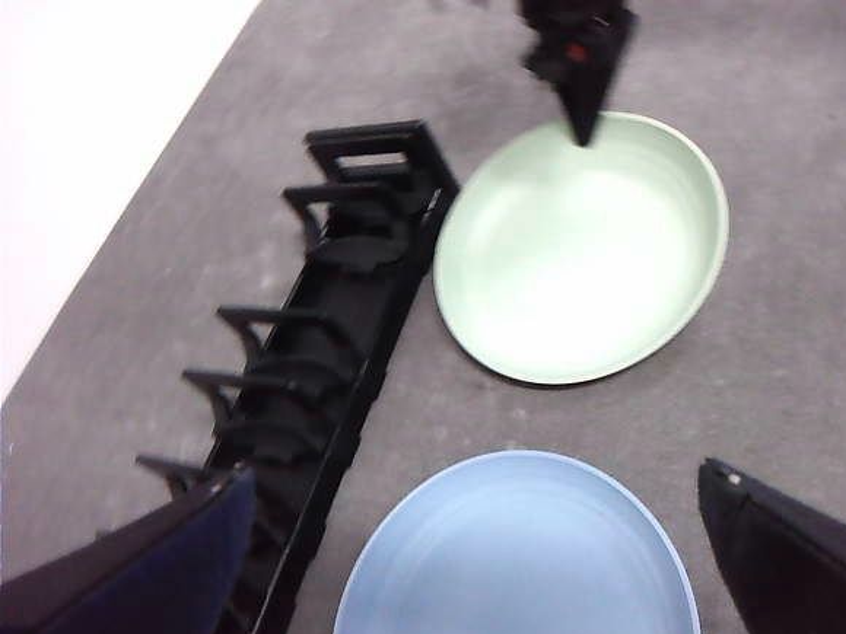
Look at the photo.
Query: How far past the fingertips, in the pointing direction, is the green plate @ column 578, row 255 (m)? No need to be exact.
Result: ~0.36 m
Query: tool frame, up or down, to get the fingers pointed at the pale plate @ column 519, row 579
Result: Down
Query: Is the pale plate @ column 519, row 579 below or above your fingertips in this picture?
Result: Below
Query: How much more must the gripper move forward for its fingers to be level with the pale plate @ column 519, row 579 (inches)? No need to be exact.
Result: ~7 in
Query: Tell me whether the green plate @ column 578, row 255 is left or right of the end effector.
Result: Right
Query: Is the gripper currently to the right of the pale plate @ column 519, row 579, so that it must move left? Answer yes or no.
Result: No
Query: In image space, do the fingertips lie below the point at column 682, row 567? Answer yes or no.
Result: No
